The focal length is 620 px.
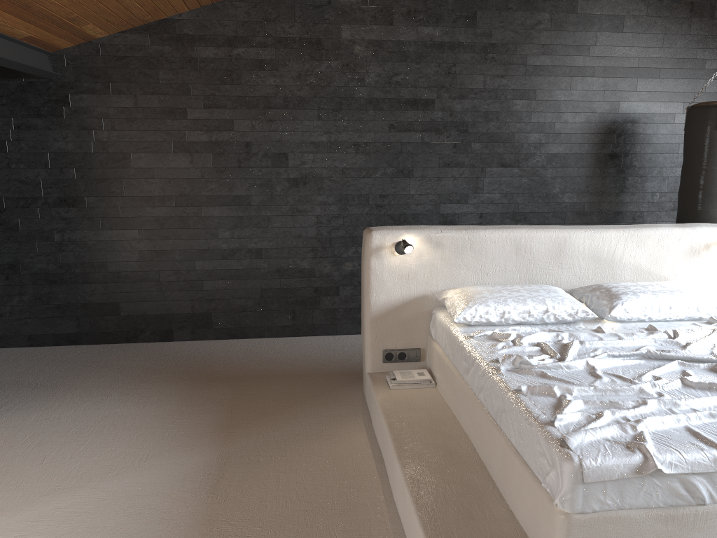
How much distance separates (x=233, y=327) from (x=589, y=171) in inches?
132

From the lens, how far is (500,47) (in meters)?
5.11

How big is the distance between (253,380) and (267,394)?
0.28m

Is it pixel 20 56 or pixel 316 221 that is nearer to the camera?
pixel 20 56

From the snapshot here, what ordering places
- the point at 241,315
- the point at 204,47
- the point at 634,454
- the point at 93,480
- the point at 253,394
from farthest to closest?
the point at 241,315
the point at 204,47
the point at 253,394
the point at 93,480
the point at 634,454

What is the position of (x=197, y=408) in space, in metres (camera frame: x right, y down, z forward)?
(-1.01, 0.88, 3.90)

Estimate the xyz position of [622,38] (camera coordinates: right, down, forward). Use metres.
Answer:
(2.22, -1.93, 5.24)

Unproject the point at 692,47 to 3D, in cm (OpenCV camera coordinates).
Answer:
(287, -189, 533)

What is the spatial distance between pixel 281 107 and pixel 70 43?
5.25ft

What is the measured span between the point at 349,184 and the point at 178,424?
2401mm

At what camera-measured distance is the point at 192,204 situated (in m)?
5.02

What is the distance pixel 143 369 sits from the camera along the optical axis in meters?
4.57

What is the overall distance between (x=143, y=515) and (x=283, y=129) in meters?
3.16

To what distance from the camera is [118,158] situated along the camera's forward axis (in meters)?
4.87

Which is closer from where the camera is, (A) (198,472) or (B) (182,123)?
(A) (198,472)

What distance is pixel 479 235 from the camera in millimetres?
3867

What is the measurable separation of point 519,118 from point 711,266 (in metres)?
1.96

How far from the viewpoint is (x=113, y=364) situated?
184 inches

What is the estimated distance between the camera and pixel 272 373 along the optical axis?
14.8 feet

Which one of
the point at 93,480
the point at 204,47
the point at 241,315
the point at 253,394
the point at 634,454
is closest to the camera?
the point at 634,454

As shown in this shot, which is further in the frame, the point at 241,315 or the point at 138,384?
the point at 241,315

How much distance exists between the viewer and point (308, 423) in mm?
3696

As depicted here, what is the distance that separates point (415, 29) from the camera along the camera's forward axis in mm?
4986
